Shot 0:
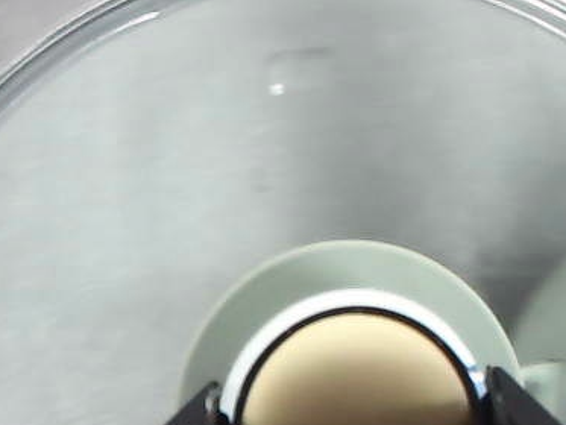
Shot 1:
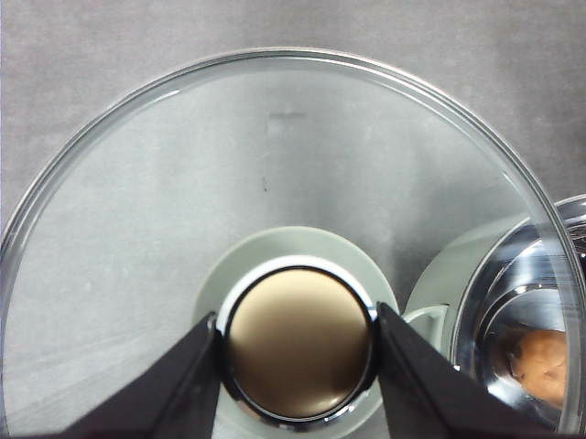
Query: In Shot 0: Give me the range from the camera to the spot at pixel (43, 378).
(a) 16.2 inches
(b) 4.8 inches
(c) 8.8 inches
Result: a
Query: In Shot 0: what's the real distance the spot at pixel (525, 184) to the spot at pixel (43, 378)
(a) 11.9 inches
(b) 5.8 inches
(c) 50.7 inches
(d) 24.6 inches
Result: a
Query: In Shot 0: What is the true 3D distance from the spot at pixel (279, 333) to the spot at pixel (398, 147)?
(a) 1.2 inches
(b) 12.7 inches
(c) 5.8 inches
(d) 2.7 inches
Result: b
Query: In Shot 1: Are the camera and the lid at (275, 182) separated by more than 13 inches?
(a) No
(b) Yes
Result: b
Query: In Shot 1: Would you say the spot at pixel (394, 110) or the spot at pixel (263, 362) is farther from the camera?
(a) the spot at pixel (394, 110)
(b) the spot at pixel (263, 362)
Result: a
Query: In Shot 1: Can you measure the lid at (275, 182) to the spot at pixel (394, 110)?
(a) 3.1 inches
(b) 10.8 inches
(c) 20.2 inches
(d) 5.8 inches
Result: d
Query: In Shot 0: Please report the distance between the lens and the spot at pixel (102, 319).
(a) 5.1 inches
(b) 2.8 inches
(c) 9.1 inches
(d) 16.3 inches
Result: d
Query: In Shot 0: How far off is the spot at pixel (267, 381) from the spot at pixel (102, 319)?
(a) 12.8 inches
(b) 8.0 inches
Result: a
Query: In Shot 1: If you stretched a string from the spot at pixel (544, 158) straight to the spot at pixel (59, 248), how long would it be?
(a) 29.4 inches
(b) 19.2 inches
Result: b
